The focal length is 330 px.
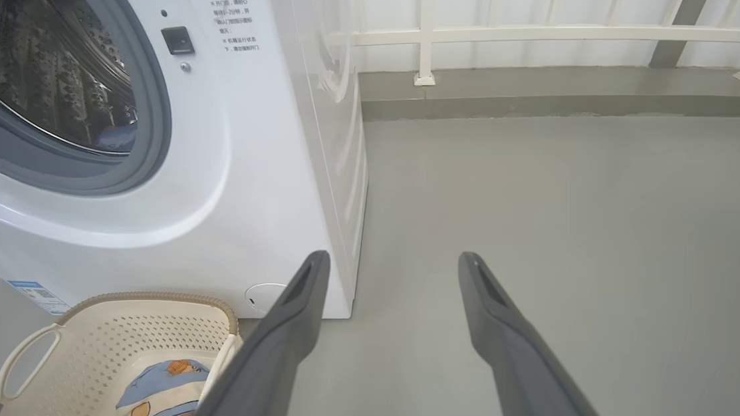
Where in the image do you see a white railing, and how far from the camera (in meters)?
[558,35], 1.055 meters

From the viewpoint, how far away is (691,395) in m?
0.43

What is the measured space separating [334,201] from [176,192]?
0.19 m

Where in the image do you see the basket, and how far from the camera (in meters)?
[125, 314], 0.524 meters

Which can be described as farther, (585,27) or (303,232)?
(585,27)

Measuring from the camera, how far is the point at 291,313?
0.258 feet

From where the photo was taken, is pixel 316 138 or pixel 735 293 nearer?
pixel 316 138

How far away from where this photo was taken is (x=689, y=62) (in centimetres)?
116.6

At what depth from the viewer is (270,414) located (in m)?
0.06

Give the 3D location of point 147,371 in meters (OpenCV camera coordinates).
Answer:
(-0.351, 0.257, 0.503)

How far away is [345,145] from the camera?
547mm

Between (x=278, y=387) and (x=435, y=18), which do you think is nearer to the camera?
(x=278, y=387)

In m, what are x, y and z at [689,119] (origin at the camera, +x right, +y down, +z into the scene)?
(1.030, -0.288, 1.003)

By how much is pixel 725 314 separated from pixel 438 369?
1.724ft

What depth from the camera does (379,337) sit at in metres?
0.55

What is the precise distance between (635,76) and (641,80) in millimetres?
39

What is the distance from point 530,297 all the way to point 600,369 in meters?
0.15

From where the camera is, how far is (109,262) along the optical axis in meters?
0.49

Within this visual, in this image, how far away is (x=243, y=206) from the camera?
1.314 feet
